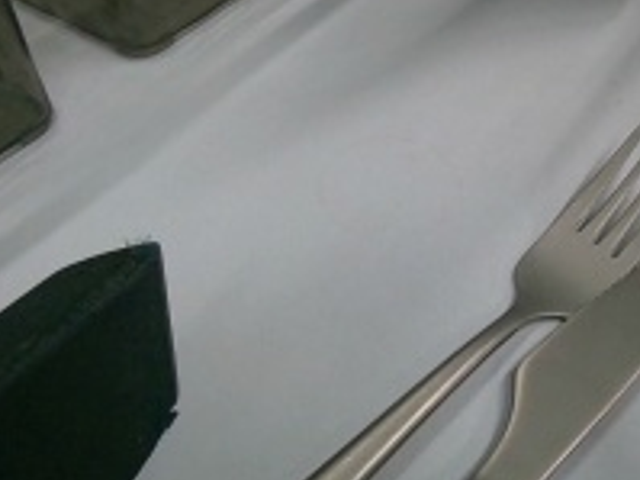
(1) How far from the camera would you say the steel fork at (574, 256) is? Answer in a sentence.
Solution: Its depth is about 171 mm.
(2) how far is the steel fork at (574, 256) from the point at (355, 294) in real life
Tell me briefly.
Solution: 57 mm
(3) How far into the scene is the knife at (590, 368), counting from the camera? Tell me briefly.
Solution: Roughly 149 mm.
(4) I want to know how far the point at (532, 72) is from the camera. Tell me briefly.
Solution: Estimated at 221 mm.
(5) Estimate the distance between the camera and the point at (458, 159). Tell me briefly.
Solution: Around 197 mm.
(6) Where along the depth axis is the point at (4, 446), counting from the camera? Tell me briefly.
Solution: 67 mm from the camera.
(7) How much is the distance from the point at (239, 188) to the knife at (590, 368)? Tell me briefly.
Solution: Straight line: 103 mm.
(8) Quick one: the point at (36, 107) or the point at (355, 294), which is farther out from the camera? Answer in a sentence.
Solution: The farther one is the point at (36, 107).
